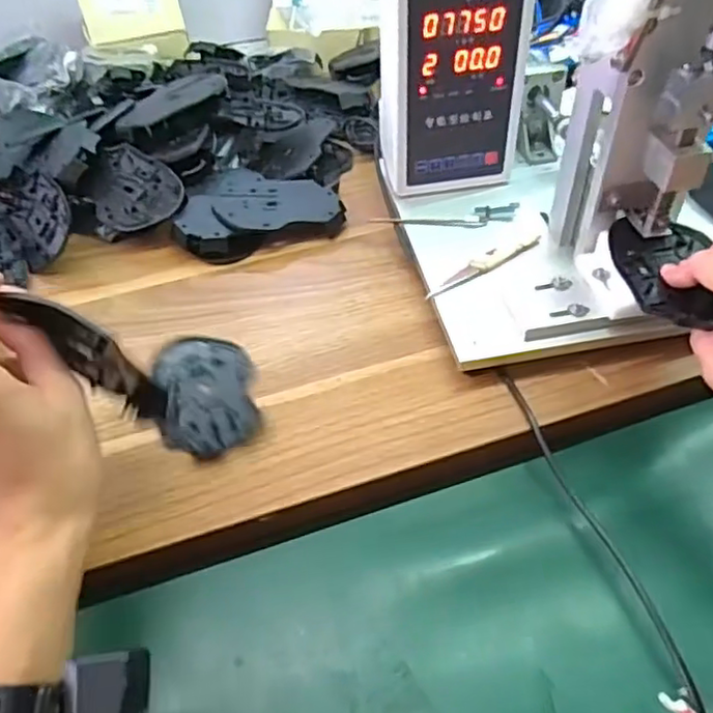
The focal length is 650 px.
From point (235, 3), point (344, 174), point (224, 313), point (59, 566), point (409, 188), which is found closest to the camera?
point (59, 566)

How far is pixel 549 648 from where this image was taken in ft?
1.198

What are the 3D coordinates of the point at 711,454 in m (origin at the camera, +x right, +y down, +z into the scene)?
(0.246, 0.068, 0.451)

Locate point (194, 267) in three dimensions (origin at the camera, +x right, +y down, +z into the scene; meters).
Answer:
(-0.143, -0.078, 0.575)

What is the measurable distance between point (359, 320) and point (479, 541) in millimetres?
195

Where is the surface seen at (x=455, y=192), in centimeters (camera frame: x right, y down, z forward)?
(8.9, -14.8, 58.8)

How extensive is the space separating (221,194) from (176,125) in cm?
11.1

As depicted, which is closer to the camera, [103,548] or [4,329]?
[4,329]

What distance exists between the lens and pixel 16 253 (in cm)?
58.5

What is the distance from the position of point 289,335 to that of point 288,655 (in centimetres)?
23.4

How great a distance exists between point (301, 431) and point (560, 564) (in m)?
0.186

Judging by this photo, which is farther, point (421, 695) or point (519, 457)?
point (519, 457)

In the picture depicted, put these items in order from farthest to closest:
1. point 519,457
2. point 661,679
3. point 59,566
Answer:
point 519,457
point 661,679
point 59,566

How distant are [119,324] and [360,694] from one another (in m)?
0.322

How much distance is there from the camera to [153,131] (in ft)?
2.100

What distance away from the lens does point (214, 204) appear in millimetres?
589

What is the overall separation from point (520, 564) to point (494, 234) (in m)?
0.269

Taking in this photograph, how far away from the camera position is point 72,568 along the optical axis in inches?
12.73

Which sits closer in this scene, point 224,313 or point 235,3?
point 224,313

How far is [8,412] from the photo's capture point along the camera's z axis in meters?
0.310

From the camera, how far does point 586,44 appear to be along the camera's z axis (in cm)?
38.7

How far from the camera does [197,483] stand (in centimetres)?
41.0

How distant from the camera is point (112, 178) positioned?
59.9 centimetres
